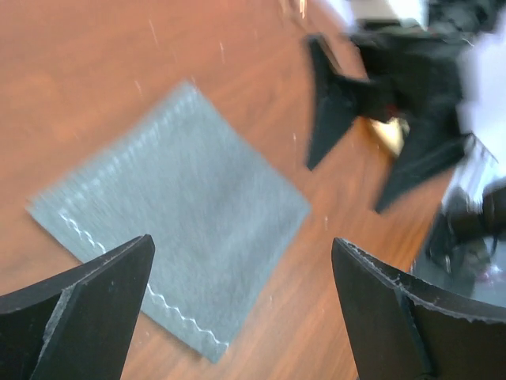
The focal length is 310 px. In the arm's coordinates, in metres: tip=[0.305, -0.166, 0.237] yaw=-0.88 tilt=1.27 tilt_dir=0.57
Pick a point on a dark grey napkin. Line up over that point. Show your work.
Dark grey napkin: at (182, 181)
Where the gripper would land: (172, 290)
Gap right in the picture ≈ -0.002 m
Gap up in the picture ≈ 0.133 m
Picture right, in the arm's axes = (cos(yaw), sin(yaw)) = (cos(-0.88), sin(-0.88)) = (0.637, -0.771)
Picture up, in the arm's axes = (-sin(yaw), cos(yaw)) = (0.771, 0.637)
Move = gap right × picture right + gap up × picture up = -0.002 × (0.637, -0.771) + 0.133 × (0.771, 0.637) = (0.101, 0.086) m
New position = tip + move = (0.305, -0.166) + (0.101, 0.086) = (0.406, -0.080) m
Length of the move = √(0.101² + 0.086²) = 0.133 m
Lined up before the move (within 0.02 m)? 0.133 ≥ 0.02, so no
